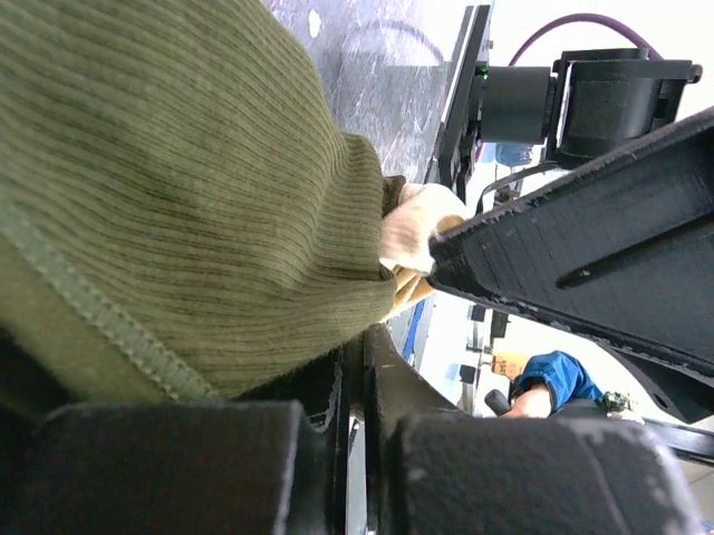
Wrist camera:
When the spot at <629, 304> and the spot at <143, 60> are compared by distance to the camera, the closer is the spot at <143, 60>.
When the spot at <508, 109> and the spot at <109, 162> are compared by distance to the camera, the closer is the spot at <109, 162>.
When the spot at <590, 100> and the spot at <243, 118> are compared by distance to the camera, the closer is the spot at <243, 118>.
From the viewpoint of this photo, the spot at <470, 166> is 36cm away.
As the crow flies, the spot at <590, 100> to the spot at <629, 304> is 26cm.
